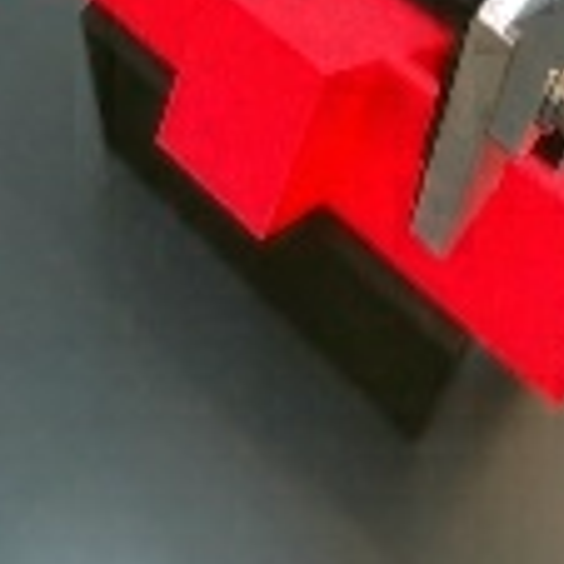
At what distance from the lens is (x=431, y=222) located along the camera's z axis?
0.136 m

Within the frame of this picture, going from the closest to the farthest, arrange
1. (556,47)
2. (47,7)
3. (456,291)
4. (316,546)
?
(556,47), (456,291), (316,546), (47,7)

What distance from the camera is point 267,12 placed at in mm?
160

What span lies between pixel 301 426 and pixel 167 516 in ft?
0.137

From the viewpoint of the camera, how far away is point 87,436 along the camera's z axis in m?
0.221

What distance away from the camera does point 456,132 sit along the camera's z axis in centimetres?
12.0

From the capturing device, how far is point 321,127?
0.165 meters

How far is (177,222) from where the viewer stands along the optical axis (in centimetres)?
24.6

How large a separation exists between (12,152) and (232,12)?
12.2 centimetres

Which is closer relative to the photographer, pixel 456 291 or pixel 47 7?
pixel 456 291

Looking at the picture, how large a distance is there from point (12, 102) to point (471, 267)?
160mm

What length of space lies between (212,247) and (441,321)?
0.082 meters

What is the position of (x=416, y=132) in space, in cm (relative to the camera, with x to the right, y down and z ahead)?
(3.1, -2.6, 18.0)

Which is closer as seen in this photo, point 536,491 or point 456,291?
point 456,291

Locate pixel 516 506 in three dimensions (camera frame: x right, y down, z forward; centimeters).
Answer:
(6.3, 4.5, 22.2)

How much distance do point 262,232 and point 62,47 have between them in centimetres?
13.6

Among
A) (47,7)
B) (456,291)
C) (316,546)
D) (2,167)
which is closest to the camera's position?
(456,291)

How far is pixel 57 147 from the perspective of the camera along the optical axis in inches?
9.95

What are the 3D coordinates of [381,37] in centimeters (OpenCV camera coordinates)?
(2.5, -4.5, 19.2)

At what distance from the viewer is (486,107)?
11.3 centimetres

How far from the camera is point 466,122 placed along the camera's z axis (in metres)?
0.117

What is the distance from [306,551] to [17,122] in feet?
0.458

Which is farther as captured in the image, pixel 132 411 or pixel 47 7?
pixel 47 7
